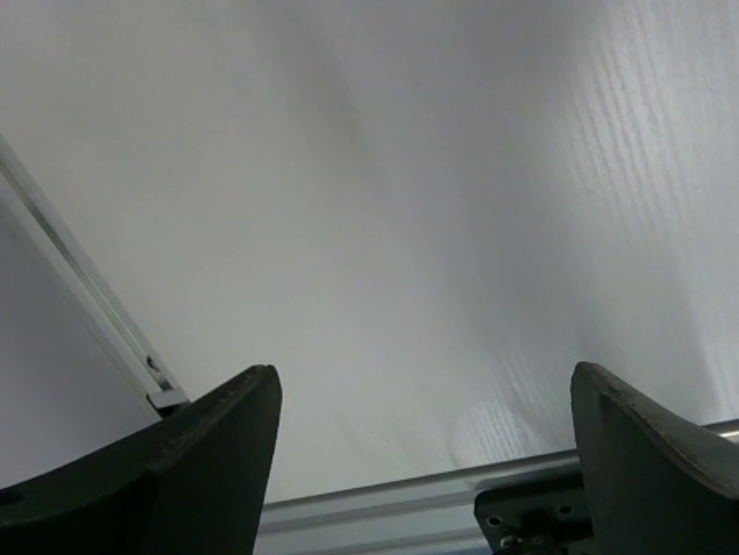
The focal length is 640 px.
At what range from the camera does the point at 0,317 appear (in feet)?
1.171

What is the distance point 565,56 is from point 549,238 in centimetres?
7.4

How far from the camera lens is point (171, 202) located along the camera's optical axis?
29.8cm

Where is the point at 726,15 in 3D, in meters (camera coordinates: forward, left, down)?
(0.211, -0.122, -0.089)

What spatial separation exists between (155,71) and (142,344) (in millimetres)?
150

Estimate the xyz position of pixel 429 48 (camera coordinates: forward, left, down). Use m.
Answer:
(0.238, -0.022, -0.085)

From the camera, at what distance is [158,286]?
0.324 m

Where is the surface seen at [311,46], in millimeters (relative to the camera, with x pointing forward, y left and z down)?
(248, 22, -87)

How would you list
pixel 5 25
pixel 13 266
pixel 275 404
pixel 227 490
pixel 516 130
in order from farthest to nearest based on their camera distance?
pixel 13 266 → pixel 5 25 → pixel 516 130 → pixel 275 404 → pixel 227 490

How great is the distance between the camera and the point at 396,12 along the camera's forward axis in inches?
9.22

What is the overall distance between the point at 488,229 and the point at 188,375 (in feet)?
0.604

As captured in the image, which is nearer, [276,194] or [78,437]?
[276,194]

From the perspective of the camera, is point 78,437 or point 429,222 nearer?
point 429,222

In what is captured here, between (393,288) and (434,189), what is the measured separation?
53 millimetres

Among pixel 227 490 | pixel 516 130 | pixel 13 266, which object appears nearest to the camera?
pixel 227 490

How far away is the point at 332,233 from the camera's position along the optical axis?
0.943ft

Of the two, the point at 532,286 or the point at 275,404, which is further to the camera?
the point at 532,286

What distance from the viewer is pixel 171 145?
0.283m

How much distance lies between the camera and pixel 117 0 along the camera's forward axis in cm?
25.5

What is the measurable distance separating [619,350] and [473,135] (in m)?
0.122

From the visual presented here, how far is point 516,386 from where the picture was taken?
0.309 meters

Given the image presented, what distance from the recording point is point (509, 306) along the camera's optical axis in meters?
0.287

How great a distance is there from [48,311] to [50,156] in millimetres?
105
